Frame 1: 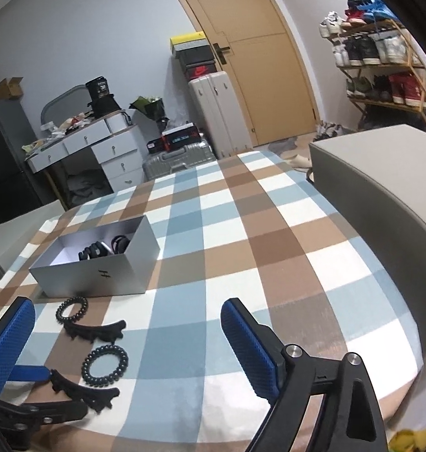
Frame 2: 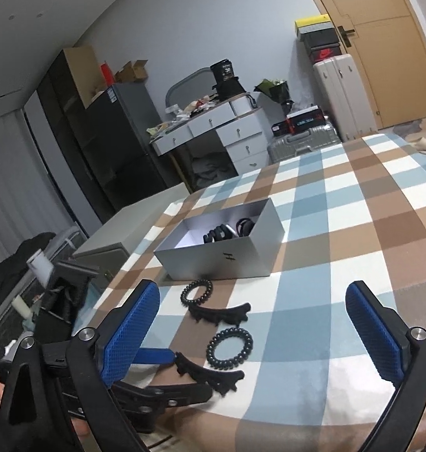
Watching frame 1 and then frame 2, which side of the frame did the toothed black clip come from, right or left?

Left

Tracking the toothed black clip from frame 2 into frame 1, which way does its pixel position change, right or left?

Left

